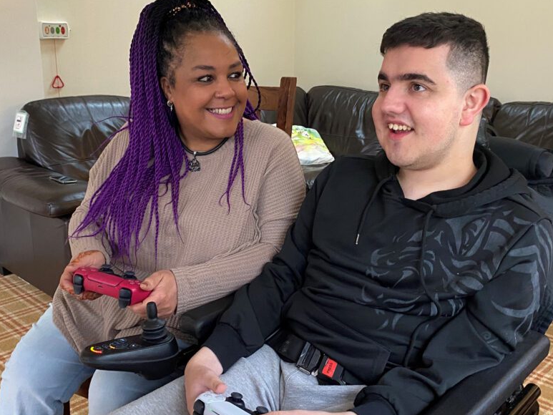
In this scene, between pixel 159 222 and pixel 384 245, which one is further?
pixel 159 222

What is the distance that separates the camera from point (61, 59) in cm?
362

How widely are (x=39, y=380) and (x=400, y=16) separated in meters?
3.48

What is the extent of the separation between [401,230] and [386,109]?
0.24 metres

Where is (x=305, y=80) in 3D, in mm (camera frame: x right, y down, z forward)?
(236, -1016, 4824)

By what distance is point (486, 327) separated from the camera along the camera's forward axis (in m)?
1.06

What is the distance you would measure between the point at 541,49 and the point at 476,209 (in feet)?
8.92

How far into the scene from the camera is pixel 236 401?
3.34 feet

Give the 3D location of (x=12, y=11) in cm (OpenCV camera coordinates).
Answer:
(-137, -101, 319)

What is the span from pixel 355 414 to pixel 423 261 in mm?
325

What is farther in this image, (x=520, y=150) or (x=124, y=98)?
(x=124, y=98)

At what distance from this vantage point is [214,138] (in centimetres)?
150

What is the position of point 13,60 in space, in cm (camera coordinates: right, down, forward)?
(-139, -78, 325)

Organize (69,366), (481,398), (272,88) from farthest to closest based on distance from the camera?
(272,88)
(69,366)
(481,398)

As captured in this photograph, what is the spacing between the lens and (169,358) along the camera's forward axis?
3.96 ft

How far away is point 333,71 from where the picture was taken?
181 inches

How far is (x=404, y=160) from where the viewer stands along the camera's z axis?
3.97 feet

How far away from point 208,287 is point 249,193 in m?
0.26

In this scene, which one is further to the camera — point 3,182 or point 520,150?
point 3,182

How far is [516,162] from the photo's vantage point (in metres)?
1.28

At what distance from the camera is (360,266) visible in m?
1.22

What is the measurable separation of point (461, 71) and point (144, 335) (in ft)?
2.69

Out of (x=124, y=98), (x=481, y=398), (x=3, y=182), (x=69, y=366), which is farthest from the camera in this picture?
(x=124, y=98)
